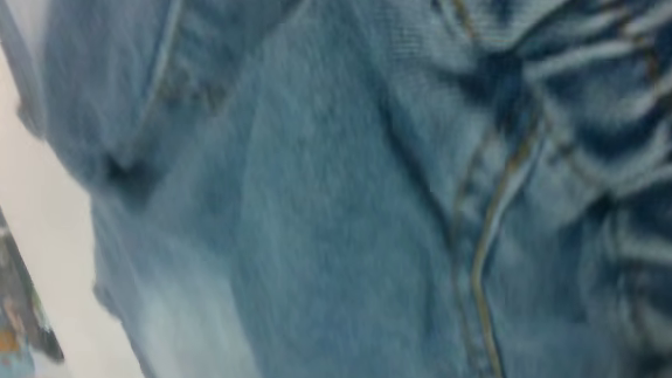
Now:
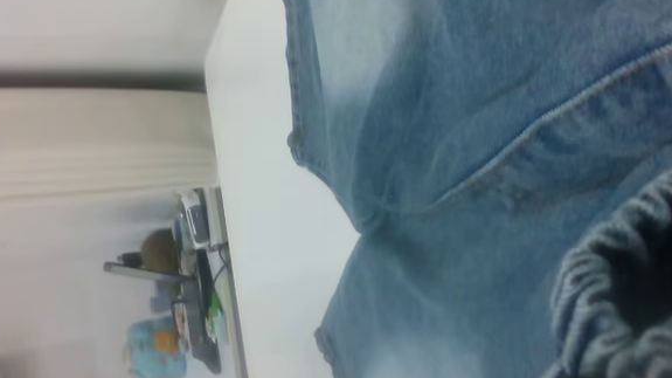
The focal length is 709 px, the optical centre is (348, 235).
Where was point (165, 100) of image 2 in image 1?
out of view
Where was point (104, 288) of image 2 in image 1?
out of view
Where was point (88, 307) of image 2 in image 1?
out of view
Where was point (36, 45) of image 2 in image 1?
out of view
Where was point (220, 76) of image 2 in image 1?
out of view
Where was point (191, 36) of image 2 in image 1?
out of view
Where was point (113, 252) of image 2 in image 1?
out of view
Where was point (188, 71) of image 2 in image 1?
out of view
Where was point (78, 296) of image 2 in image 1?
out of view
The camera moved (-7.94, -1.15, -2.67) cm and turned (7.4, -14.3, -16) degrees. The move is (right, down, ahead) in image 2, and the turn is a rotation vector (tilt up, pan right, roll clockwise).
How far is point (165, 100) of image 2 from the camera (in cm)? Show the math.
In image 1: out of view, so can't triangulate
Depth ~ 100.6 cm
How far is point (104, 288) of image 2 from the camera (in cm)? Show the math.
In image 1: out of view, so can't triangulate
Depth ~ 279.6 cm
